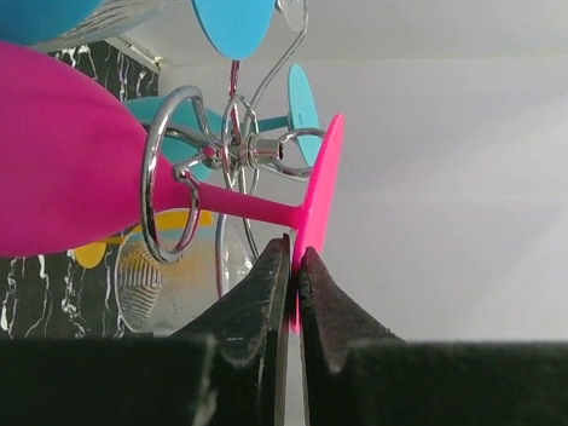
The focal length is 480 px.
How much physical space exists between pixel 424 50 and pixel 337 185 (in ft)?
0.89

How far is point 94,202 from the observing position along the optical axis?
0.508ft

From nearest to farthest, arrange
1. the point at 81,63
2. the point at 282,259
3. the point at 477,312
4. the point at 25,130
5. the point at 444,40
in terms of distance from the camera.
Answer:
the point at 282,259 < the point at 25,130 < the point at 81,63 < the point at 444,40 < the point at 477,312

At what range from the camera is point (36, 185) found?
5.90 inches

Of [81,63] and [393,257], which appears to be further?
[393,257]

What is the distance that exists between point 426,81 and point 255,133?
2.144ft

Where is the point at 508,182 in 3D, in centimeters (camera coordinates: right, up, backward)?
(37.4, 5.1, -77.4)

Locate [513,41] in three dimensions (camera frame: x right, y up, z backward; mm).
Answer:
(364, 271, -722)

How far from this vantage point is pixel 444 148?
79.9 centimetres

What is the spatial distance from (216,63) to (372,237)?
43.6 cm

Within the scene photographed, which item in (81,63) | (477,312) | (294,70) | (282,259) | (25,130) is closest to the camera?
(282,259)

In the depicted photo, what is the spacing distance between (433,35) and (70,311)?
65.4 cm

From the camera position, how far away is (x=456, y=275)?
786 millimetres

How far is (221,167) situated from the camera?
24.8 centimetres

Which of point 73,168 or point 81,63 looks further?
point 81,63

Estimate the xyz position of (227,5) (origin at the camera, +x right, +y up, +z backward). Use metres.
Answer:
(-0.020, 0.075, -0.168)

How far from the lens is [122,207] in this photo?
0.16 m

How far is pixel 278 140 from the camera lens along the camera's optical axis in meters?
0.24

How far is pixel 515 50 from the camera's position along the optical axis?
0.75 metres

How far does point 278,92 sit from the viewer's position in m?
0.87

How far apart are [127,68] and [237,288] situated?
2.394ft

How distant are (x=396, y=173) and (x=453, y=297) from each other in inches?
8.93
